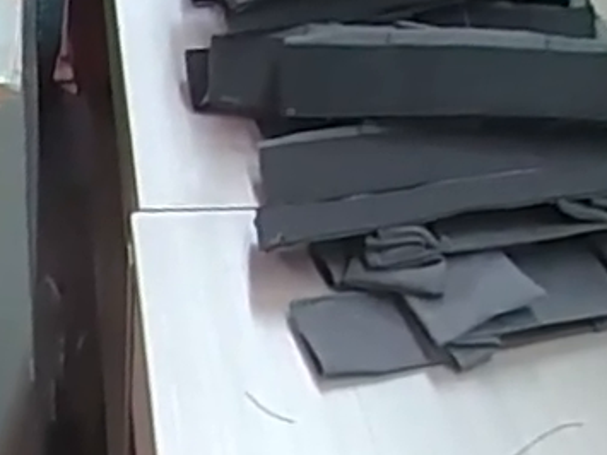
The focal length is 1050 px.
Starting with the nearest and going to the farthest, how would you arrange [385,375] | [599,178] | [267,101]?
[385,375]
[599,178]
[267,101]

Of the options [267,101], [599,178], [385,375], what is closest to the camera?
[385,375]

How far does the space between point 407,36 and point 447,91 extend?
0.034m

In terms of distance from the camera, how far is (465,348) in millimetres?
443

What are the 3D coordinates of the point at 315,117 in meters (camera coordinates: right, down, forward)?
(0.006, -0.056, 0.531)

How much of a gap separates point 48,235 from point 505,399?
1421 millimetres

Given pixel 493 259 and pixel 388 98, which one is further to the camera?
pixel 388 98

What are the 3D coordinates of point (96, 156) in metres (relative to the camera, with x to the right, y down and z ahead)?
(-0.335, -0.115, 1.676)

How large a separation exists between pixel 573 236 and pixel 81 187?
1.339 metres

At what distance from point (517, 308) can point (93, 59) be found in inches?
48.30

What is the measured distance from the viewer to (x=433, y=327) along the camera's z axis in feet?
1.464

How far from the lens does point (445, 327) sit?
0.444 metres

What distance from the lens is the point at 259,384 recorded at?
43.1 centimetres

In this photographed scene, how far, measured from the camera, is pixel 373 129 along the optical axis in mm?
528

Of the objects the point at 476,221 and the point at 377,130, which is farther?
the point at 377,130

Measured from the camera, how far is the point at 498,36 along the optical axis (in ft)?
1.761

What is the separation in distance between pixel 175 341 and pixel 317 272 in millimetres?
73

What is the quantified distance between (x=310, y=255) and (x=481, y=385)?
0.311 feet

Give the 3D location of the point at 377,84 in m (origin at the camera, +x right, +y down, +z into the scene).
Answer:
(0.037, -0.072, 0.529)

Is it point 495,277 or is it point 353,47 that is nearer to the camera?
point 495,277

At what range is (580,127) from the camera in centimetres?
52.6

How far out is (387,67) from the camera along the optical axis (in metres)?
0.530

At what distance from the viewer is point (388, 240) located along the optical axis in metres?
0.461
